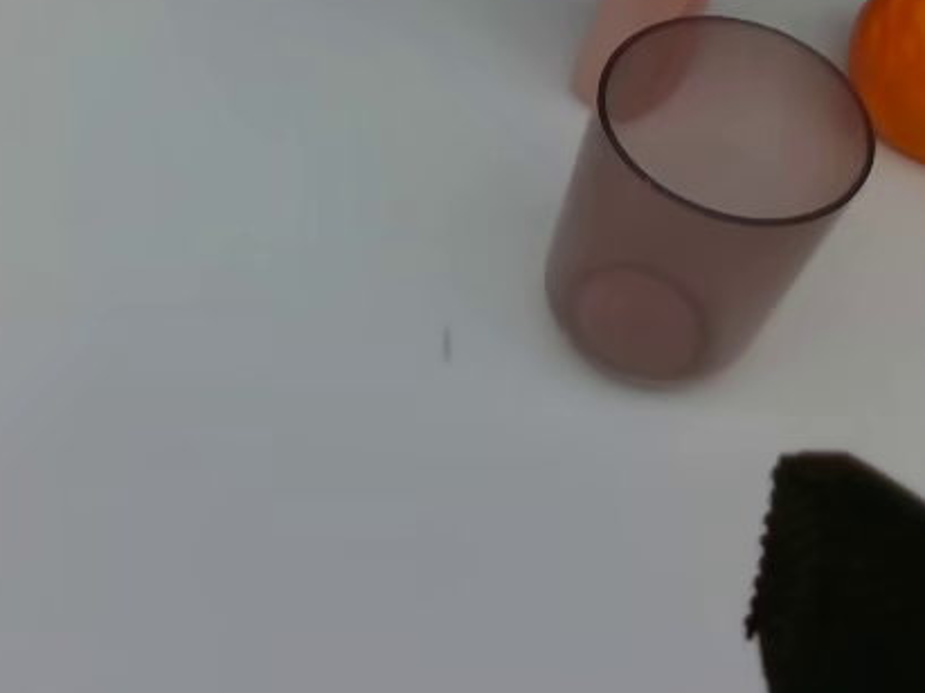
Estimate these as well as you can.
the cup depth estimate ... 0.378 m
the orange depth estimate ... 0.436 m
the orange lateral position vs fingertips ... 0.199 m to the right
